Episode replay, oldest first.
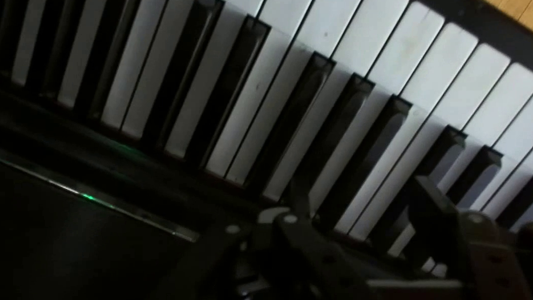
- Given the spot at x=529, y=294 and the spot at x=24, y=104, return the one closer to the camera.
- the spot at x=529, y=294
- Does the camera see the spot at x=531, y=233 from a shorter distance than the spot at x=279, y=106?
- yes
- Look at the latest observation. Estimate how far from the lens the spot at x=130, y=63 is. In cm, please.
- ~22.5 centimeters
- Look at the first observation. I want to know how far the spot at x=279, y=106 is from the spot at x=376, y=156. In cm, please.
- ~6.7 centimeters
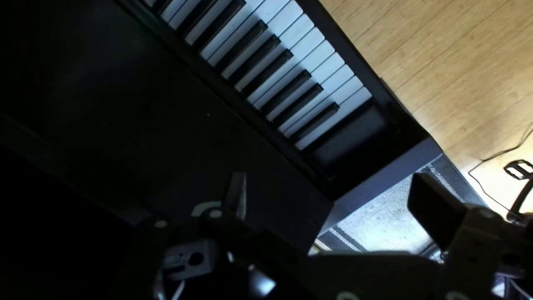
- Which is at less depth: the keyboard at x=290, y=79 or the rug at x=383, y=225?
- the keyboard
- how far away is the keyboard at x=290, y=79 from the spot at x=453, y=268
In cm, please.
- ~40.4 centimeters
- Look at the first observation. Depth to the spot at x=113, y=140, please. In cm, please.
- ~22.9 centimeters
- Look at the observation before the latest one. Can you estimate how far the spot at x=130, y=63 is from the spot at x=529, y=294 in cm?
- ~21.8 centimeters
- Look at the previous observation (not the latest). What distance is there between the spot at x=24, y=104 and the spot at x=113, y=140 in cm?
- ~5.1 centimeters
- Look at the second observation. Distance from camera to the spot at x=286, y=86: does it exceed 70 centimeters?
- no
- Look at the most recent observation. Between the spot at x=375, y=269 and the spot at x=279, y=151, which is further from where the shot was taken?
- the spot at x=279, y=151
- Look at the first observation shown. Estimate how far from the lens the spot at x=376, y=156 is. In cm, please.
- ~22.3 centimeters
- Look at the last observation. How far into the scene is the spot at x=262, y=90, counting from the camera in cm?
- ~46.5 centimeters
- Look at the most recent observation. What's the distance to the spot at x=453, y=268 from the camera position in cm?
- ~7.9 centimeters
